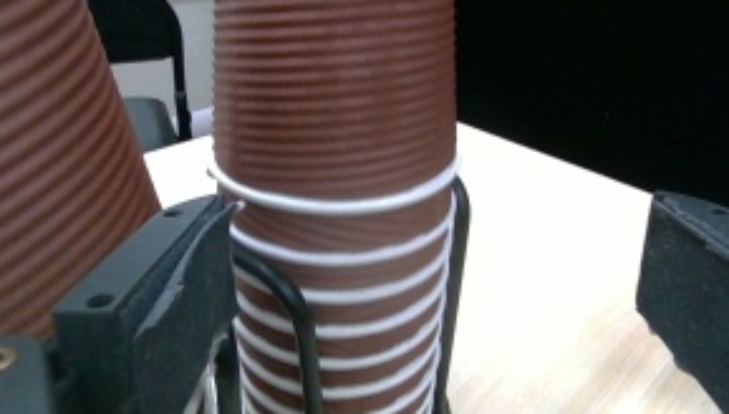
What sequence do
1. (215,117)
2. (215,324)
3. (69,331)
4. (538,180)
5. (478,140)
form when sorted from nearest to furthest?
(69,331)
(215,324)
(215,117)
(538,180)
(478,140)

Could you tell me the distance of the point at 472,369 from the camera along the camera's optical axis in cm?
30.3

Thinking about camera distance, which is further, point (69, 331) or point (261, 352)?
point (261, 352)

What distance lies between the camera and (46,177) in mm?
107

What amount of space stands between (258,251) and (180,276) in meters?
0.09

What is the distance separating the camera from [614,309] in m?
0.34

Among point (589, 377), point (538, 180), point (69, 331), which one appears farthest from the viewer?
point (538, 180)

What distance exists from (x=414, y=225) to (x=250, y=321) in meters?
0.07

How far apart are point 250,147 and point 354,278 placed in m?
0.05

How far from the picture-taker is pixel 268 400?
20.8 centimetres

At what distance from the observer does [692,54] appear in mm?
947

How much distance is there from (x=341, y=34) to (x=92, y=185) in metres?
0.07

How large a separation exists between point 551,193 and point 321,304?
1.145 feet

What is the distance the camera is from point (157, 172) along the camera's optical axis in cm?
49.8

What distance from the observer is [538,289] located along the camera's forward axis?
36.3 cm

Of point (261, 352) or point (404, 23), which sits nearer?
point (404, 23)

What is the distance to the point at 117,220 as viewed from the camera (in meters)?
0.11

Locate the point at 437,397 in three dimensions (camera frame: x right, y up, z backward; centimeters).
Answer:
(3.4, -8.8, -25.4)

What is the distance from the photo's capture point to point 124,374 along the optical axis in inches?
2.67

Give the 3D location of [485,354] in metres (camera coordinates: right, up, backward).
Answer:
(0.069, -0.084, -0.313)

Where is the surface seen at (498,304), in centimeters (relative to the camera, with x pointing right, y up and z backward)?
(8.6, -6.2, -34.9)

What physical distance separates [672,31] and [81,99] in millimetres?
1091

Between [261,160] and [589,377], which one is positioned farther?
[589,377]
